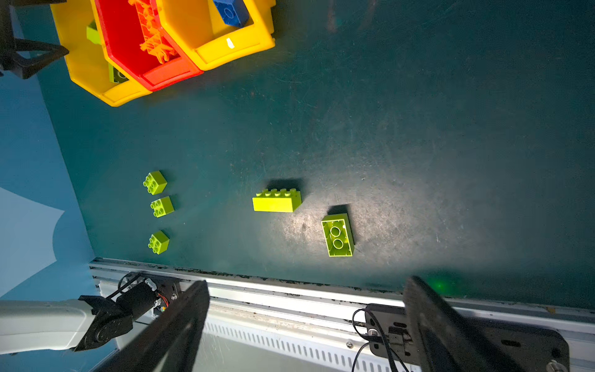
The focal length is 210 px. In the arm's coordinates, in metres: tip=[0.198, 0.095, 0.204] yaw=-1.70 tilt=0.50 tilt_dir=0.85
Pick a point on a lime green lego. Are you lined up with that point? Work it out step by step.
Lime green lego: at (335, 222)
Where the gripper would land: (358, 184)
Gap right in the image: about -0.023 m
Gap up in the image: about -0.047 m
Image right, in the arm's axes = (cos(yaw), sin(yaw)) = (cos(-1.70), sin(-1.70)) = (-0.129, -0.992)
Image up, in the arm's axes = (-sin(yaw), cos(yaw)) = (0.992, -0.129)
Move = gap right * image right + gap up * image up = -0.023 * (-0.129, -0.992) + (-0.047) * (0.992, -0.129) = (-0.044, 0.029) m
Goal = tip + move = (0.198, 0.095) + (-0.044, 0.029) = (0.154, 0.124) m
Distance to move = sqrt((-0.044)^2 + 0.029^2) = 0.053 m
Lined up (within 0.02 m)? 0.053 >= 0.02, so no
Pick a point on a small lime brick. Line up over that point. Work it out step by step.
Small lime brick: at (162, 205)
Where the gripper would land: (358, 184)
Gap right in the image: about -0.371 m
Gap up in the image: about -0.077 m
Image right, in the arm's axes = (cos(yaw), sin(yaw)) = (cos(-1.70), sin(-1.70)) = (-0.129, -0.992)
Image up, in the arm's axes = (-sin(yaw), cos(yaw)) = (0.992, -0.129)
Move = gap right * image right + gap up * image up = -0.371 * (-0.129, -0.992) + (-0.077) * (0.992, -0.129) = (-0.029, 0.378) m
Goal = tip + move = (0.198, 0.095) + (-0.029, 0.378) = (0.169, 0.473) m
Distance to move = sqrt((-0.029)^2 + 0.378^2) = 0.379 m
Already lined up (within 0.02 m)? 0.379 >= 0.02, so no
